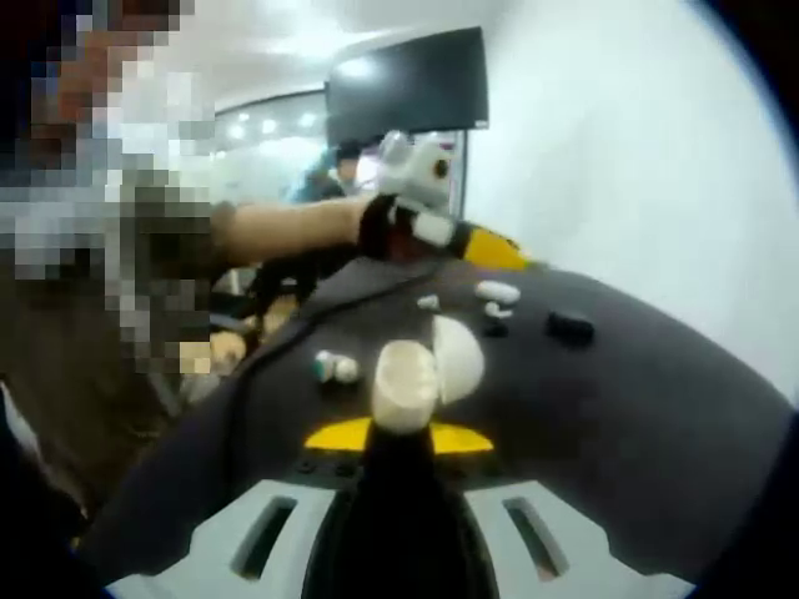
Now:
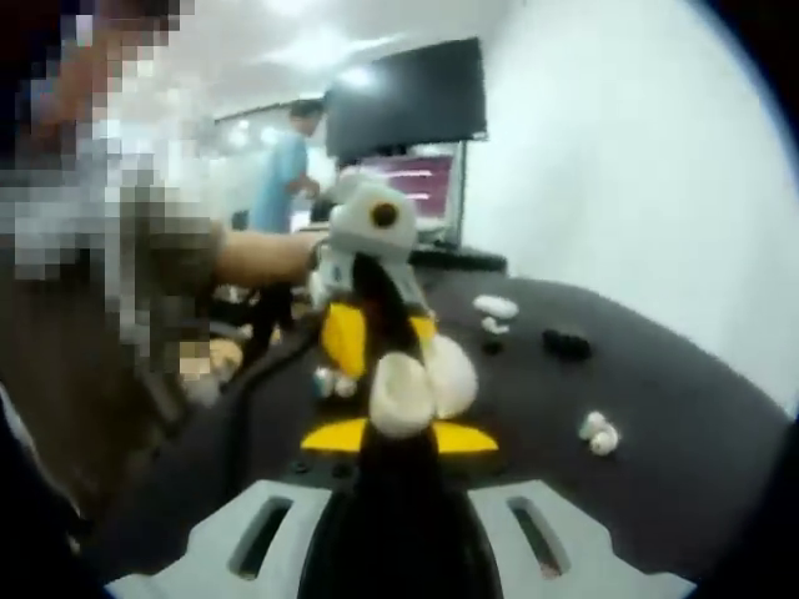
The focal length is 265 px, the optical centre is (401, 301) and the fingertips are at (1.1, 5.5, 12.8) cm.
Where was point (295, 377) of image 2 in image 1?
[295, 361]
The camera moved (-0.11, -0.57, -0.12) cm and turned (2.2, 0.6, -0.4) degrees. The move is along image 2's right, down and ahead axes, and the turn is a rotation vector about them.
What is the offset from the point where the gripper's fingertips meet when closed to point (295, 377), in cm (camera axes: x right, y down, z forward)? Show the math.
Same point in image 1: (295, 361)
Lens distortion: small
Corrected for the turn = (295, 361) rotated by (-2.2, -0.6, 0.4) degrees = (290, 371)
Parallax in y = 371 - 377 = -6 px, too small to triangulate
Depth by eye ~ 17.8 cm
Right of the camera ~ -7.8 cm
Down from the camera ~ 5.6 cm
Offset = (right, down, depth) - fingertips = (-7.8, 5.6, 17.8) - (1.1, 5.5, 12.8) = (-8.9, 0.1, 5.0) cm
Between the fingers? no
